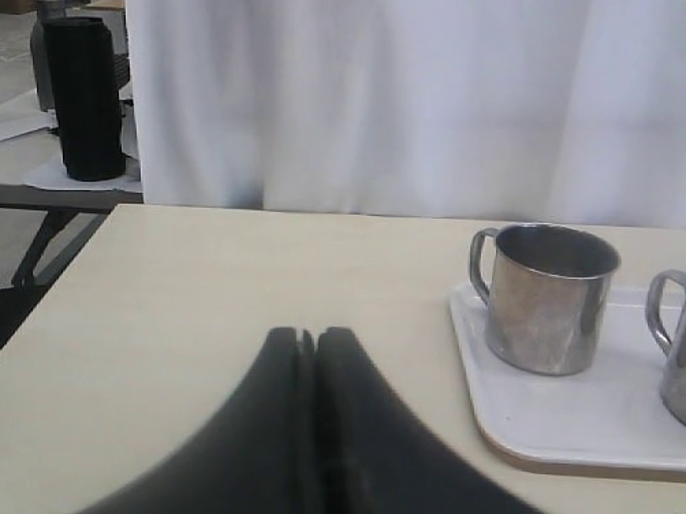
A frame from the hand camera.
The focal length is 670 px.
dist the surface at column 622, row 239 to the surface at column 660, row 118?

Around 129 millimetres.

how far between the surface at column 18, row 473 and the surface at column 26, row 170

Best guess: 579 millimetres.

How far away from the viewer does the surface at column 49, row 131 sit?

Looks like 1023 millimetres.

